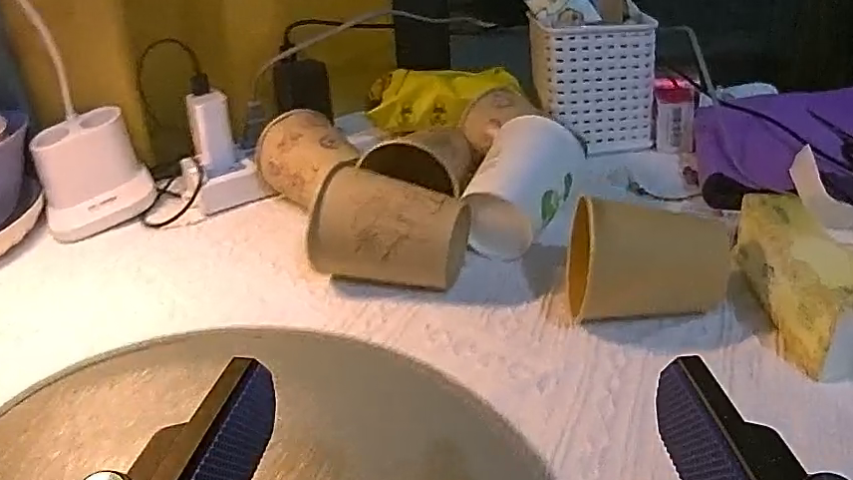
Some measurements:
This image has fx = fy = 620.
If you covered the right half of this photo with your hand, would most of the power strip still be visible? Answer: yes
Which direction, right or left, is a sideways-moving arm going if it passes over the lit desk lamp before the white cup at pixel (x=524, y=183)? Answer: right
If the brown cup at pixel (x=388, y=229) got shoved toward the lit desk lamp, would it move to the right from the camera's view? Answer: no
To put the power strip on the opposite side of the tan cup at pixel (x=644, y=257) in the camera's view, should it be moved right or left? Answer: right
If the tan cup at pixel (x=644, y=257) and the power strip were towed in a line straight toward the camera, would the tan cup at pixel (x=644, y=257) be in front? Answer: yes
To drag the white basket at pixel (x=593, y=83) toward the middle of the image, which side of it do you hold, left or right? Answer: left
